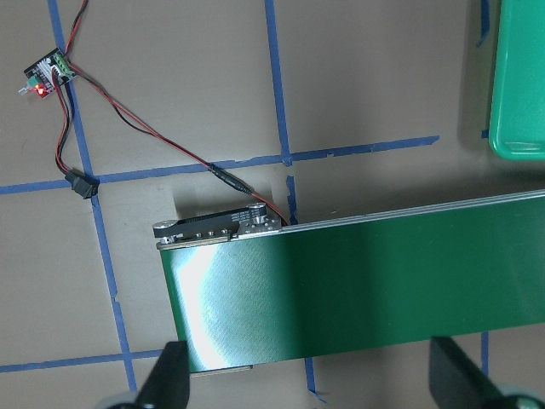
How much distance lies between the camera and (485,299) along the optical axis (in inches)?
17.27

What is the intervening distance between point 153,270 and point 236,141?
7.72 inches

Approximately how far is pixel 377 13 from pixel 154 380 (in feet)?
1.491

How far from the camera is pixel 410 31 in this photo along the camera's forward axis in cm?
45.4

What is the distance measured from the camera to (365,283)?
0.432 m

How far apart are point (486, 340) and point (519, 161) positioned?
0.242 meters

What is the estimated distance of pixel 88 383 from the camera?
1.758 feet

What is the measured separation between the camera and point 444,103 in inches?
18.55

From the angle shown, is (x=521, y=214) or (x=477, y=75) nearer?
(x=521, y=214)

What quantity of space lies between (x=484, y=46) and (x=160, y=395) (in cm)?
50.4

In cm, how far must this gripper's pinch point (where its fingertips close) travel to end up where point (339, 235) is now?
26.8

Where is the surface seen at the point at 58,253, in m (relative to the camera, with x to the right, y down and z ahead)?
(-0.273, 0.060, 0.498)

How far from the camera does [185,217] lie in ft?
1.611

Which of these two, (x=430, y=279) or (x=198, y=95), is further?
(x=198, y=95)

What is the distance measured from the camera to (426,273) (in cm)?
43.1

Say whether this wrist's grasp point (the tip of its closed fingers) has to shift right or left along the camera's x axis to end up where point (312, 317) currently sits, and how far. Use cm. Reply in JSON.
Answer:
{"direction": "right", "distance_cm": 3.0}

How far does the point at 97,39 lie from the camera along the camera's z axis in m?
0.447

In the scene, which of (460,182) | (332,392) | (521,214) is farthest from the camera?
(332,392)

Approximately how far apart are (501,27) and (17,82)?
1.807ft

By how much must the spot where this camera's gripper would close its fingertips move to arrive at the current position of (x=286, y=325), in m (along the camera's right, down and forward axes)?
(0.001, 0.075, 0.279)

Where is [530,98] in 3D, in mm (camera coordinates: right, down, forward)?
(305, -129, 471)

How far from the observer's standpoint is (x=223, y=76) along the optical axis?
18.04 inches

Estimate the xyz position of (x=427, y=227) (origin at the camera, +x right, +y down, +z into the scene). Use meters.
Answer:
(0.162, 0.023, 0.421)

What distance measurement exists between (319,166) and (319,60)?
0.405 ft

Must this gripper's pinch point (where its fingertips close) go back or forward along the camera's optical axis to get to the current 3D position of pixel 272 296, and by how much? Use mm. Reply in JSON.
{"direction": "forward", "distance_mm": 273}

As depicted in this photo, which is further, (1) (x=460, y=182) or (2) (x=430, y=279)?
(1) (x=460, y=182)

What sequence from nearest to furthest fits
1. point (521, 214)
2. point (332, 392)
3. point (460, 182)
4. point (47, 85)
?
point (521, 214) < point (47, 85) < point (460, 182) < point (332, 392)
